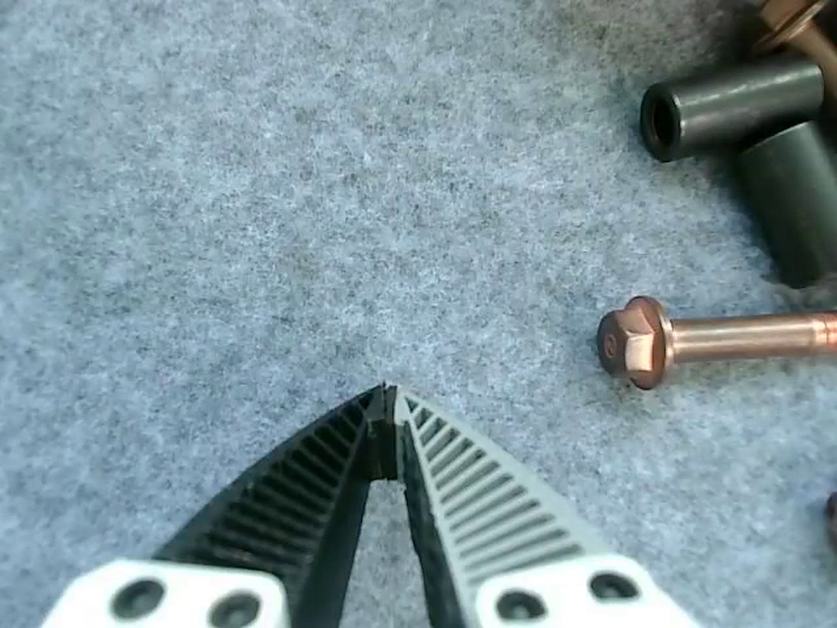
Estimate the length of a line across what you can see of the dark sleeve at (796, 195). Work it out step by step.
Physical size ≈ 3.1 cm
Edges: (770, 137), (831, 272)
Apparent size = √((831 − 770)² + (272 − 137)²) = 148 px
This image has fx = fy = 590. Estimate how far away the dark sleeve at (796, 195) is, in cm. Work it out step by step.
Depth = focal length × physical size ÷ apparent size = 590 × 3.1 ÷ 148 = 12.4 cm
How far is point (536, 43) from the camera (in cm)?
14.1
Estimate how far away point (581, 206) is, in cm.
13.9
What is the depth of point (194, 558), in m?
0.08
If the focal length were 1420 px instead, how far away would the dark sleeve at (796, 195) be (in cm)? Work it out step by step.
Depth = focal length × physical size ÷ apparent size = 1420 × 3.1 ÷ 148 = 29.7 cm
